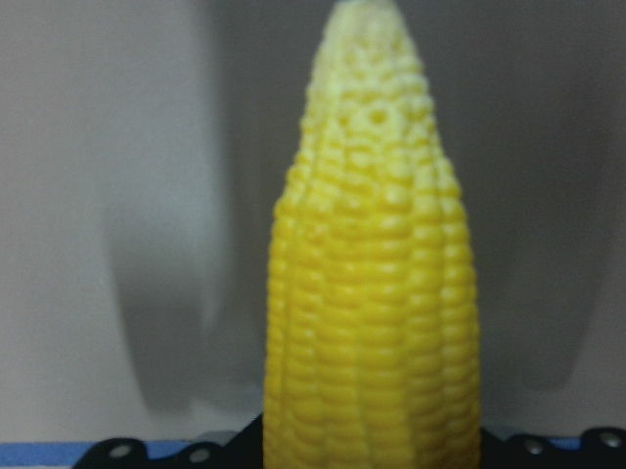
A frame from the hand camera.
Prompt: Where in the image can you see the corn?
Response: (371,294)

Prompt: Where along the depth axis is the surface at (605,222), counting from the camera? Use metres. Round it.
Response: 0.13 m.

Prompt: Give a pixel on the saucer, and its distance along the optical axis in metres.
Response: This photo doesn't show any saucer.

